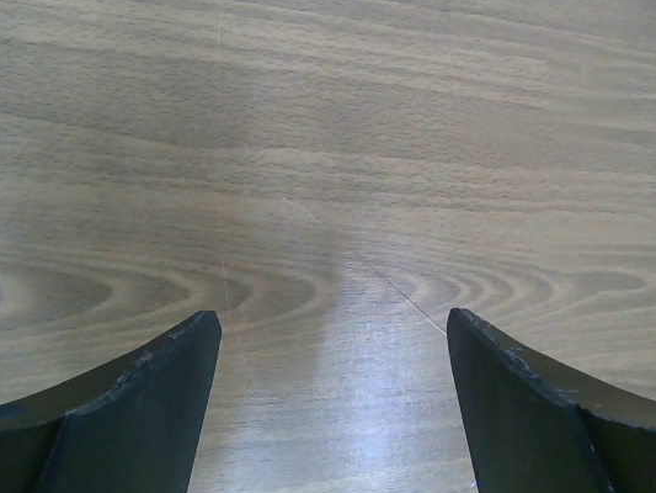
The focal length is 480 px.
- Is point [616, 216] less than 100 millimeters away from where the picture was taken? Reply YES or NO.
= NO
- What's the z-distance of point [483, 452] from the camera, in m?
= 0.115
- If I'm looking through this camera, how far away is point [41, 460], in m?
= 0.061
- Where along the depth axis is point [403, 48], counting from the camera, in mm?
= 209
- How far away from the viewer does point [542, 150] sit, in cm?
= 22.7
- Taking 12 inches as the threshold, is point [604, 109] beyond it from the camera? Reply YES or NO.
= NO
